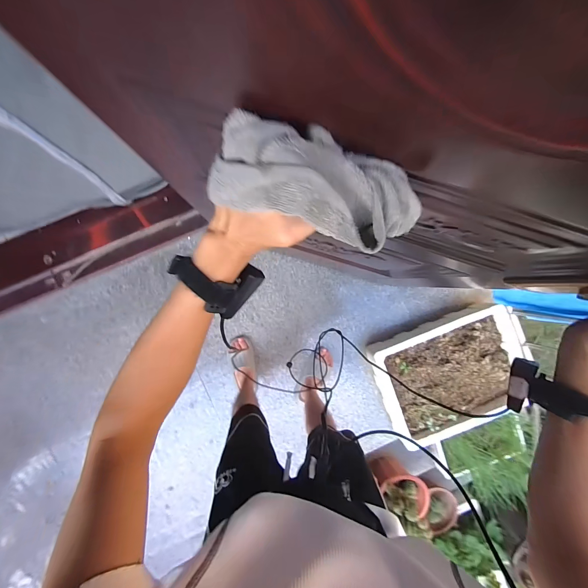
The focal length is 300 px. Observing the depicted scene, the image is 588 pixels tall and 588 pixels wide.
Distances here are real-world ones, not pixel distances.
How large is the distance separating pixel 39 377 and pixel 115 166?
90.4 cm

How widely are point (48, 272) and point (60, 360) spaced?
14.30 inches

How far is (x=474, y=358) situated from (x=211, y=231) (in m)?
1.322

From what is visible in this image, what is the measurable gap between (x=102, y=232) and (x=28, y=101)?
0.550 m

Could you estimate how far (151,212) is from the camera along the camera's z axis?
1.244 metres

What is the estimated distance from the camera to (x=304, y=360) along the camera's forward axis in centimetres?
134.1

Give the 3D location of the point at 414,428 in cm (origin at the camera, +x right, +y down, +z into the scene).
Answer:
(50.4, 56.3, 126.7)

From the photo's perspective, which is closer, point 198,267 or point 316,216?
point 316,216

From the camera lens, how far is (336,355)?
134.2cm

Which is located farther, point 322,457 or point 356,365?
point 356,365

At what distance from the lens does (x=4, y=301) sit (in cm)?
119.4

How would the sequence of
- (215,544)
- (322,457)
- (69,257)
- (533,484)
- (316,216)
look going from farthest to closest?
(69,257), (322,457), (533,484), (215,544), (316,216)

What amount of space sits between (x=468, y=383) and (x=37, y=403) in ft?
5.861

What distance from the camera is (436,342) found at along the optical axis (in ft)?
4.114

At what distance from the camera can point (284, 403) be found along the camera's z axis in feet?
4.363

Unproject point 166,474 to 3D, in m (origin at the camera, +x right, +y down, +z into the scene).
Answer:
(-0.540, 0.763, 1.281)

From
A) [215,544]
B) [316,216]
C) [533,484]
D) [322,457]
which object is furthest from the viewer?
[322,457]

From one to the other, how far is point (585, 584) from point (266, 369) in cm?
111.3

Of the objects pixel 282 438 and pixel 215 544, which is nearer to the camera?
pixel 215 544

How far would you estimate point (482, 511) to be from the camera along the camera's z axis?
1584 millimetres

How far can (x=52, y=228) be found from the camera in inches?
45.97

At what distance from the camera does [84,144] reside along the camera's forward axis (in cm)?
92.1

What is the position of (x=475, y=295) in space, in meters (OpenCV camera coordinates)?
(0.856, 0.009, 1.427)
